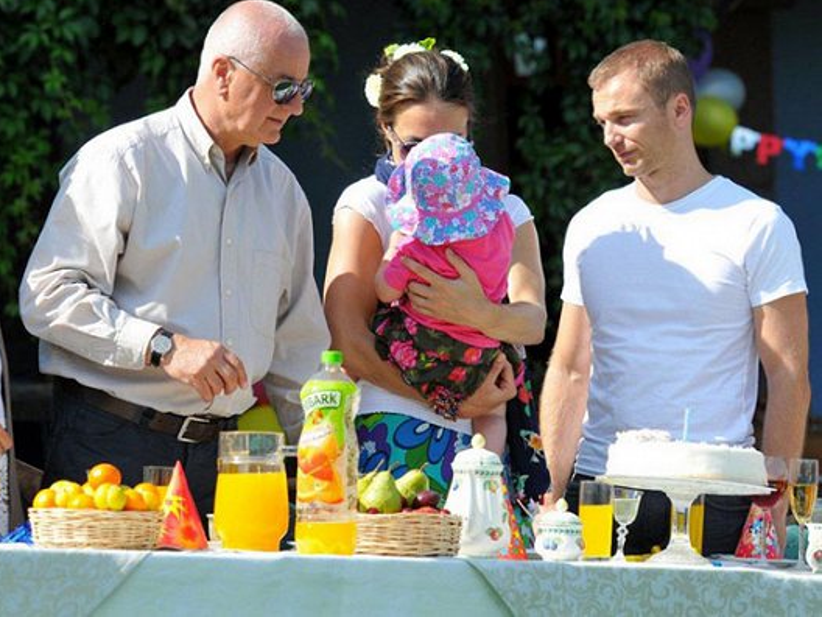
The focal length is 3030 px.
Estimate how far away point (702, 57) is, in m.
13.652
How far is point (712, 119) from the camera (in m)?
13.687
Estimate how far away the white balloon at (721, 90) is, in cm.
1393.0
